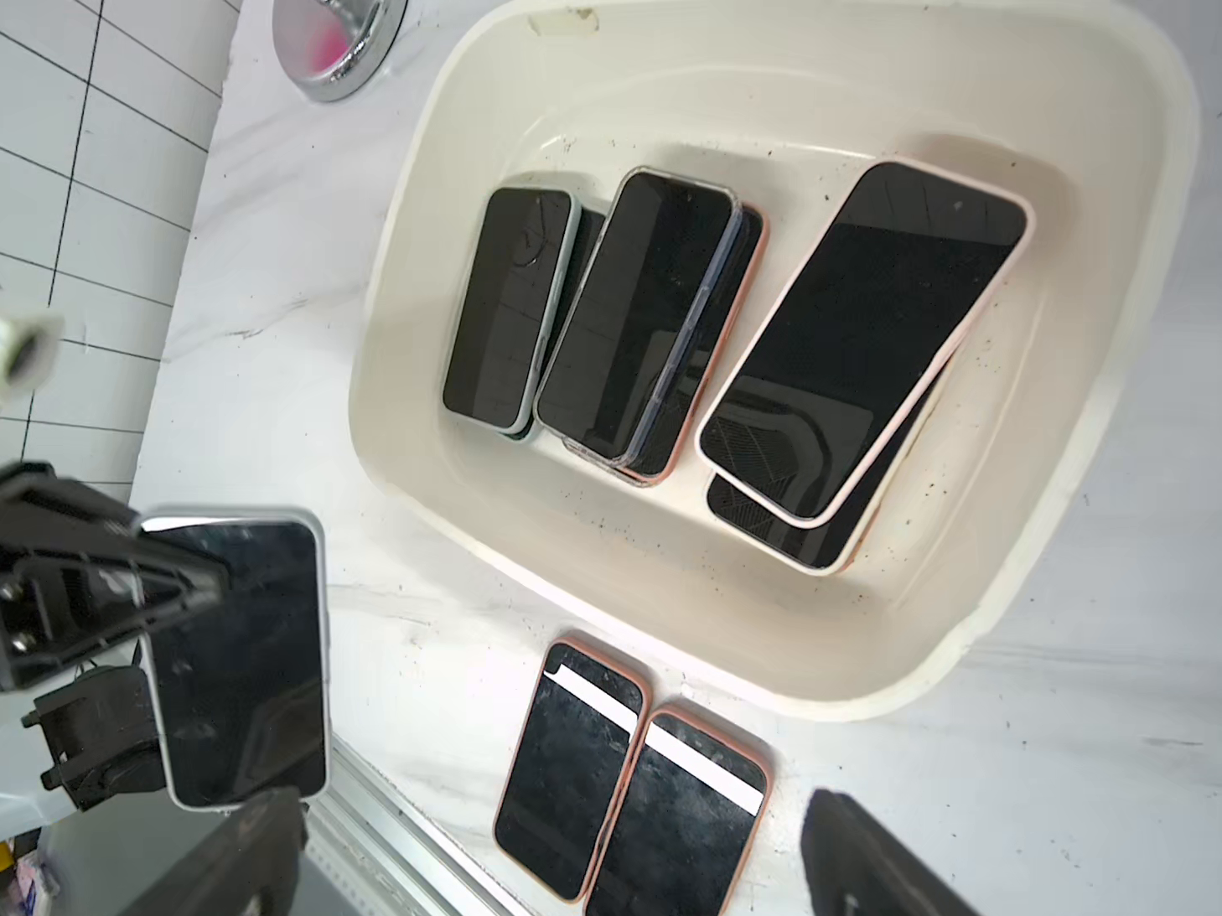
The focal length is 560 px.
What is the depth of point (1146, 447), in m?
0.246
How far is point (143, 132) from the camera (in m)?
0.567
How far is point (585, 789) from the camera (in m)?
0.356
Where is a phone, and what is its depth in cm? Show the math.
Pixel: (861, 337)
Edge pixels: (789, 285), (932, 379)
Apparent span = √((932 - 789)² + (379 - 285)²) = 171 px
Actual span ≈ 7.5 cm
Depth = focal length · actual span / apparent span = 560 · 7.5 / 171 = 24.6 cm
